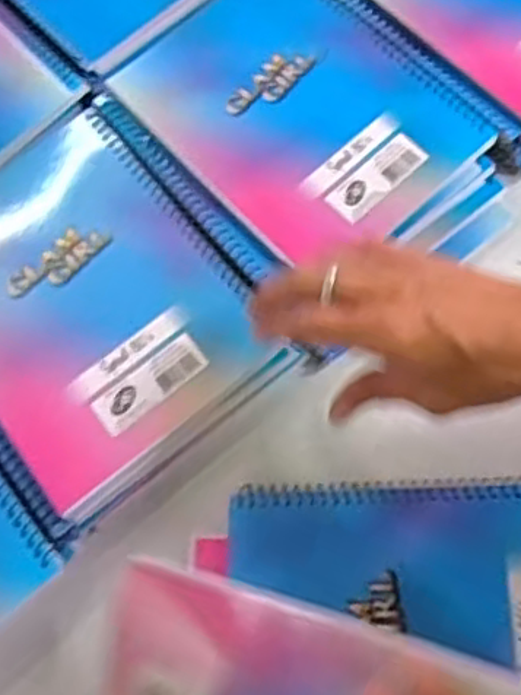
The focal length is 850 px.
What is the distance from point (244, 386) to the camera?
1.544 ft

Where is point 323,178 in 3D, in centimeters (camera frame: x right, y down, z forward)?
(3.7, -9.9, 49.2)

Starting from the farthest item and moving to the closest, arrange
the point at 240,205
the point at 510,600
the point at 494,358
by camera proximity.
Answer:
the point at 240,205, the point at 510,600, the point at 494,358

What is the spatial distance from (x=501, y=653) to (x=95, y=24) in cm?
44.1

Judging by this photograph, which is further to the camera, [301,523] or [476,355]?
[301,523]

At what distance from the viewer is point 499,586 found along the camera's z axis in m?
0.436

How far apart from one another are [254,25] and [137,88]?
8.5 centimetres

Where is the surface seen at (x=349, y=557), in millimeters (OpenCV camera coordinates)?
(46, 106, 449)

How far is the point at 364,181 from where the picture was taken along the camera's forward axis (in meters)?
0.490

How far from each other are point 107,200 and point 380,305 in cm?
20.9

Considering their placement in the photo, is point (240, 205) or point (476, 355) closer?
point (476, 355)

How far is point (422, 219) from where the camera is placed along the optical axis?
0.488 meters

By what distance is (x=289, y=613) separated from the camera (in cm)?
36.4

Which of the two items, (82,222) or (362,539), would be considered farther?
(82,222)

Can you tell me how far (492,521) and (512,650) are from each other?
6.0cm

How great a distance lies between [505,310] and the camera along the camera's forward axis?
1.215 ft

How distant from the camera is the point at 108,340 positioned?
48.4cm

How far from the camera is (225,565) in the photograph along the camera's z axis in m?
0.452

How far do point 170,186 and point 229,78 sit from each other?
81 millimetres

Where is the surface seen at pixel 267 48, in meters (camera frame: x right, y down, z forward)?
(0.004, -0.189, 0.523)

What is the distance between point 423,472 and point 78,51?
339 mm

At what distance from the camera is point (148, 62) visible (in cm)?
53.1

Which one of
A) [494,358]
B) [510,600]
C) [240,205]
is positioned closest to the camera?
[494,358]
